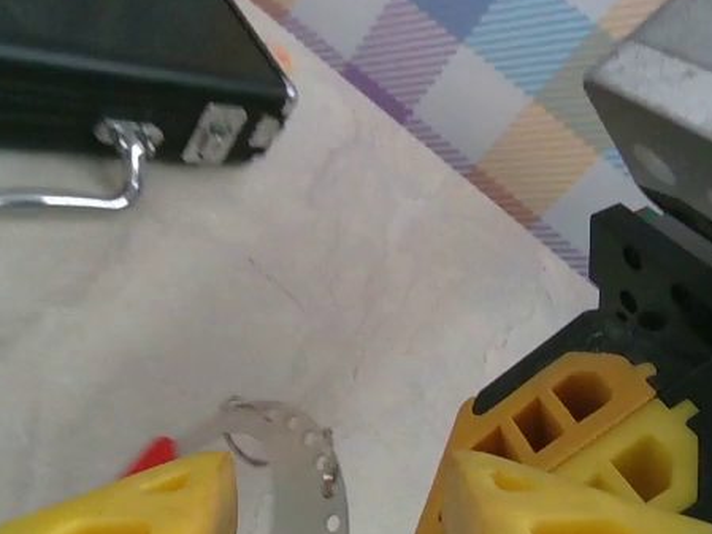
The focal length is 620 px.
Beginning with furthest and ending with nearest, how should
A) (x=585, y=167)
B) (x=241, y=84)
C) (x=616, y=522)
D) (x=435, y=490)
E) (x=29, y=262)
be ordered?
(x=585, y=167)
(x=241, y=84)
(x=29, y=262)
(x=435, y=490)
(x=616, y=522)

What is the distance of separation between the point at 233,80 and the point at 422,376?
7.86 inches

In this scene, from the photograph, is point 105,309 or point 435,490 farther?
point 105,309

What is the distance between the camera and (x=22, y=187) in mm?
293

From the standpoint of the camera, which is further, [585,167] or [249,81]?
[585,167]

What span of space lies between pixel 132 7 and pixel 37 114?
9.0 centimetres

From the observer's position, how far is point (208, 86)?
328 millimetres

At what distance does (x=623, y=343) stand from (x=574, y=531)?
74 millimetres

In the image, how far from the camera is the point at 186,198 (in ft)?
1.16

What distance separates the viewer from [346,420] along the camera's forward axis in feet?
1.02

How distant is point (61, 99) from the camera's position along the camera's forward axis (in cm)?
28.4

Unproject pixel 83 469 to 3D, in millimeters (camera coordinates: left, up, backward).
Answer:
(100, -74, -225)

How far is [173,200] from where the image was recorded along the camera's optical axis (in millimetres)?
348

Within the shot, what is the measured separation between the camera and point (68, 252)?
0.28 m

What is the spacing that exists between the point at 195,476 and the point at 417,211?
428mm

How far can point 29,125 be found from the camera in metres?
0.29

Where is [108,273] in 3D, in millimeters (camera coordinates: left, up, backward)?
(117, -3, -290)

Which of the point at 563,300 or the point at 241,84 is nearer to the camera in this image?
the point at 241,84

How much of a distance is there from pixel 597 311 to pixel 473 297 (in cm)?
31.1

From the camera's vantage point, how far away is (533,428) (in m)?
0.14

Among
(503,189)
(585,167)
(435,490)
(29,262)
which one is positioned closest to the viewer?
(435,490)

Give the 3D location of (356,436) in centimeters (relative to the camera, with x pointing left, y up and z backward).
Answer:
(0.0, -8.3, -30.9)

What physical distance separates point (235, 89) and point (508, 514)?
1.011 feet
